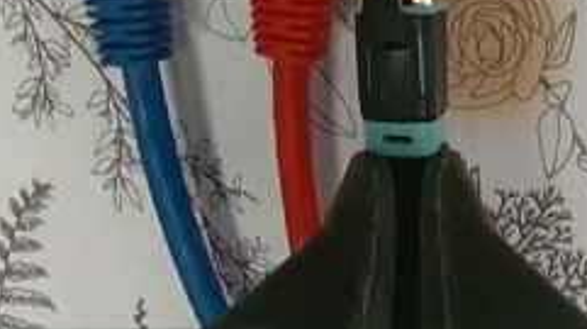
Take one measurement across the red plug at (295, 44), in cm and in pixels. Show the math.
Physical span ≈ 1.2 cm
Edge pixels: (256, 50), (331, 39)
Span in the image = √((331 − 256)² + (50 − 39)²) = 76 px
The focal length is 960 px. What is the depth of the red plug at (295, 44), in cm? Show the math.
Depth = focal length × physical span ÷ span in the image = 960 × 1.2 ÷ 76 = 15.2 cm
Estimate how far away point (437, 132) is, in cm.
13.5
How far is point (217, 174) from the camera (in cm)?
17.2
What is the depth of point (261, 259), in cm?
17.4
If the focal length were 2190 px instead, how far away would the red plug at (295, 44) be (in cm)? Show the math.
Depth = focal length × physical span ÷ span in the image = 2190 × 1.2 ÷ 76 = 34.6 cm
